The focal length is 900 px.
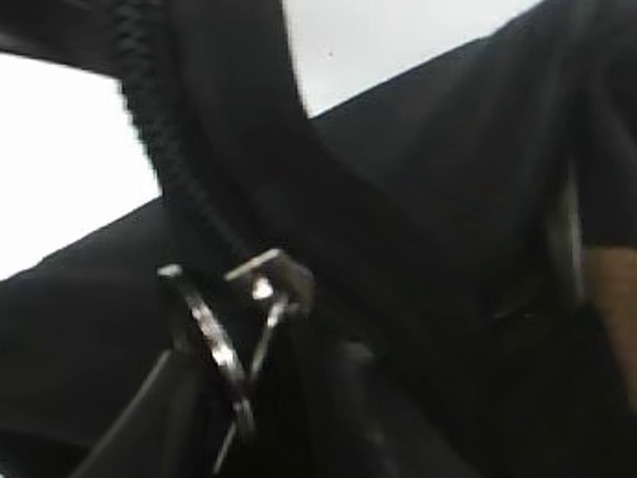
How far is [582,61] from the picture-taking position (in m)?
0.139

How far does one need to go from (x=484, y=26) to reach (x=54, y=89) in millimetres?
149

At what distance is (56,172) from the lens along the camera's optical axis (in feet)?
1.040

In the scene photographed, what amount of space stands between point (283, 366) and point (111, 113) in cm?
21.0

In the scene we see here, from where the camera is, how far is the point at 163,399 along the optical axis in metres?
0.100

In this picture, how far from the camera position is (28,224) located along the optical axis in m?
0.319

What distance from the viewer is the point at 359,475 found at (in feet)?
0.310

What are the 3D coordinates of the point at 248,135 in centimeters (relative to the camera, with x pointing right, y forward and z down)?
(-1.0, 12.4, -1.4)

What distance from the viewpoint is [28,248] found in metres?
0.319

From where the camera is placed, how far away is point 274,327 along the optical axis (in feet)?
0.403

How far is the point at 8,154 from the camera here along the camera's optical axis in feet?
1.045

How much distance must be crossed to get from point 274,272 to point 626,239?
0.177ft

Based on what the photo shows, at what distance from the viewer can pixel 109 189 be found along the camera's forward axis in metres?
0.315

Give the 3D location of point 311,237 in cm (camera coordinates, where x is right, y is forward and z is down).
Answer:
(-0.1, 12.6, 0.0)

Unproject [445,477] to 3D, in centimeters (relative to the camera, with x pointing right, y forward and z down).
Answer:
(1.2, 8.7, 2.3)
